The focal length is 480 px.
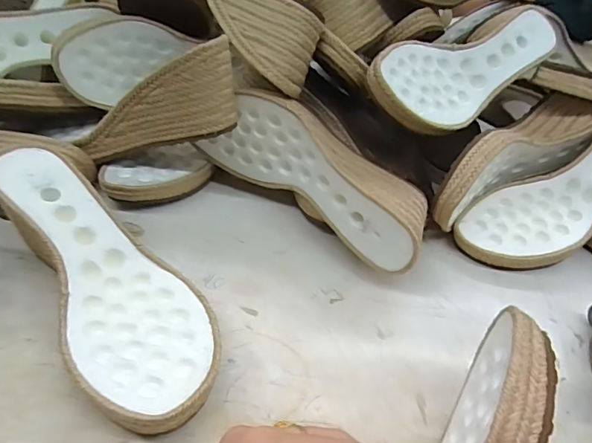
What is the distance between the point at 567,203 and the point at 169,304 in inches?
14.06

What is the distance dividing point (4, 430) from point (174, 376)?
9.4 cm

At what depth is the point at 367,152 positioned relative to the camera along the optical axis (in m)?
0.416

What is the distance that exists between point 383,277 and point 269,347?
0.115 m

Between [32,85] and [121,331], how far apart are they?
0.246 metres

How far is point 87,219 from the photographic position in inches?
13.32

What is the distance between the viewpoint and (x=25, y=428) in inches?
10.50

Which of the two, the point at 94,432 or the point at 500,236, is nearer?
the point at 94,432

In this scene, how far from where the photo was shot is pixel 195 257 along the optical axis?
14.99 inches

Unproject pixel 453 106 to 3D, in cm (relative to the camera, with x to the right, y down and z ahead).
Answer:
(13.9, -10.1, 41.2)

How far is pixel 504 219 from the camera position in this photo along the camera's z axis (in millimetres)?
422

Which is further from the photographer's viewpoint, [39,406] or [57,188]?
[57,188]

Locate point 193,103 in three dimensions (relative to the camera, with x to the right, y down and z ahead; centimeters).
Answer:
(-7.9, -9.2, 37.4)

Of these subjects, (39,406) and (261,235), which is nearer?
(39,406)

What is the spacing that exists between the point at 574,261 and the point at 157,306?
1.201ft

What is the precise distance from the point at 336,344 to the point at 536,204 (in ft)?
0.798

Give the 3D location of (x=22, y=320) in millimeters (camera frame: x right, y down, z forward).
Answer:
(-183, 67, 328)

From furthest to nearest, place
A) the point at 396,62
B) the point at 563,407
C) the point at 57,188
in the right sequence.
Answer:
the point at 396,62 → the point at 57,188 → the point at 563,407

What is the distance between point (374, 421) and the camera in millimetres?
285

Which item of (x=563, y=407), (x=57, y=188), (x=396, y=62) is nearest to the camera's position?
(x=563, y=407)

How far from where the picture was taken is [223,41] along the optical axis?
1.199 feet

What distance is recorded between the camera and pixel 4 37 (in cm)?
46.1

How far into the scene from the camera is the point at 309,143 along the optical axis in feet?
1.266
